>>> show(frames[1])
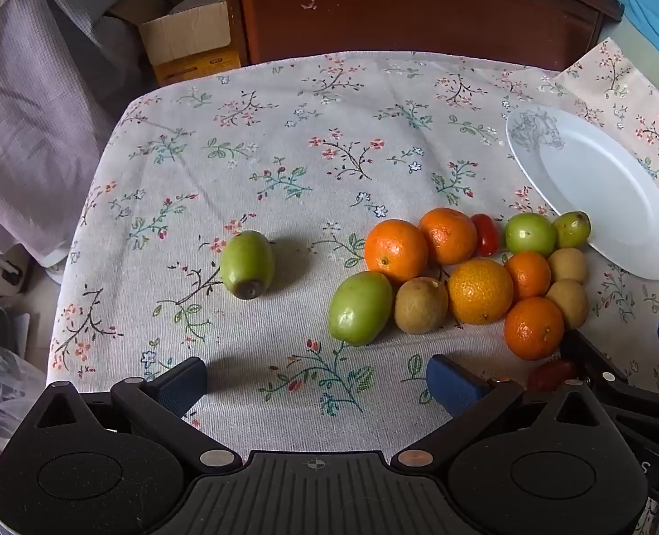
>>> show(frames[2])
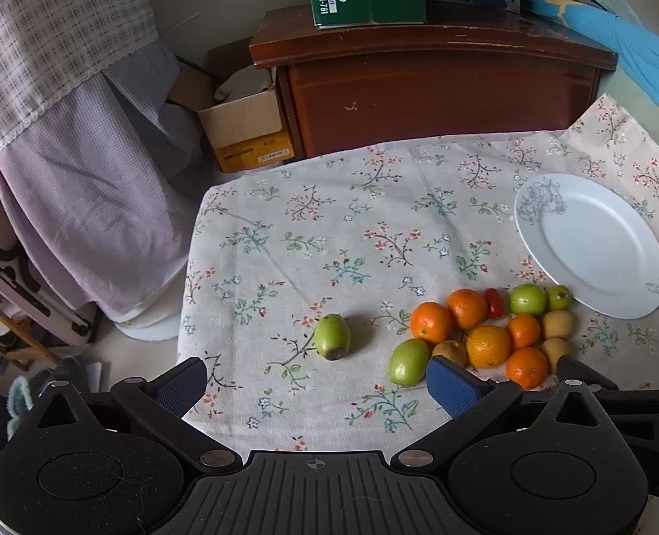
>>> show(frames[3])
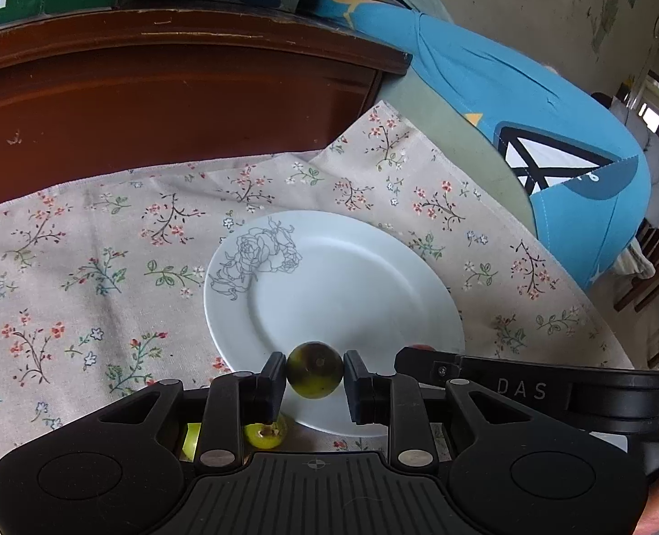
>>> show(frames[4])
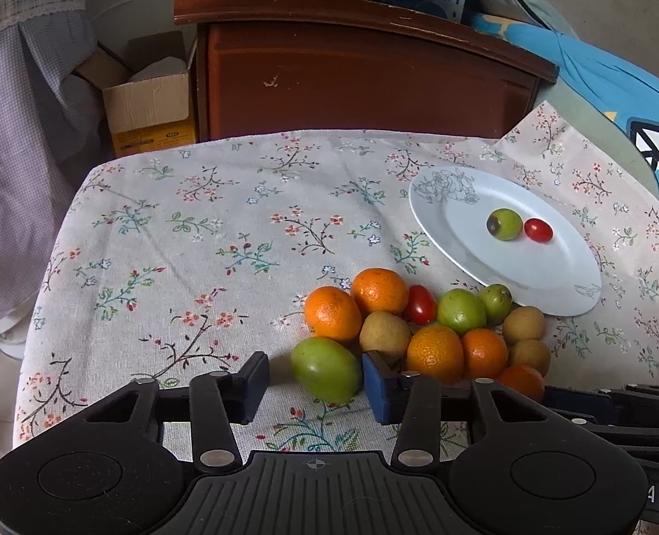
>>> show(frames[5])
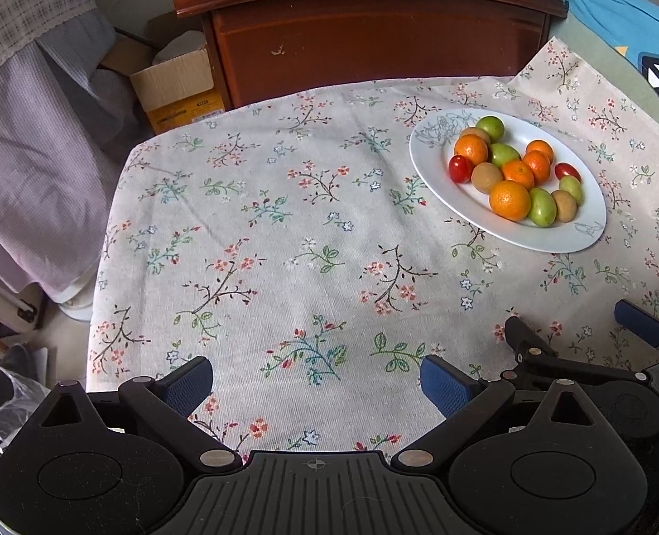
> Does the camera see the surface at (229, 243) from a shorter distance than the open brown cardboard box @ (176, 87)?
yes
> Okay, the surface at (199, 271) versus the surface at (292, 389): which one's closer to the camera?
the surface at (292, 389)
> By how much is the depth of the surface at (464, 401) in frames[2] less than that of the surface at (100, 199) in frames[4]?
14.2 cm
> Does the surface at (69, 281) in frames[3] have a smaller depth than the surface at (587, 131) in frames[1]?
yes
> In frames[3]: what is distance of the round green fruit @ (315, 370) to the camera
13.6 cm
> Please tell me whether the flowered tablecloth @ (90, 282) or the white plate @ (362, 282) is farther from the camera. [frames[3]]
the white plate
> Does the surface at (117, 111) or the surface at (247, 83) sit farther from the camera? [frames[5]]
the surface at (117, 111)
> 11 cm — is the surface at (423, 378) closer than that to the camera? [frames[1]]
no
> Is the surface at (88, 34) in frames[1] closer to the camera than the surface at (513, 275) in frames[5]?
no
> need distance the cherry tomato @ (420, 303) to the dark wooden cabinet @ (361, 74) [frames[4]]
26.4 cm
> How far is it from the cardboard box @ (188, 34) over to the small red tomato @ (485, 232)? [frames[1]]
43.4 cm
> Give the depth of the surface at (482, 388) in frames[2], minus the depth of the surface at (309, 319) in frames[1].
-6.9 cm
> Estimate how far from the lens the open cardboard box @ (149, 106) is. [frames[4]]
37.7 cm
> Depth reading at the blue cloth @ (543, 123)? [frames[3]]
23.8 cm
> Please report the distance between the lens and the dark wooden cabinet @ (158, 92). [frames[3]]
23.4 cm
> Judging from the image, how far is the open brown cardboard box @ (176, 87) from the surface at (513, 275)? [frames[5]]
49.5 cm
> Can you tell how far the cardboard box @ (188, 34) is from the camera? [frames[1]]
34.4 cm
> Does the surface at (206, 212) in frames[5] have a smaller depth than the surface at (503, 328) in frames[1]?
no
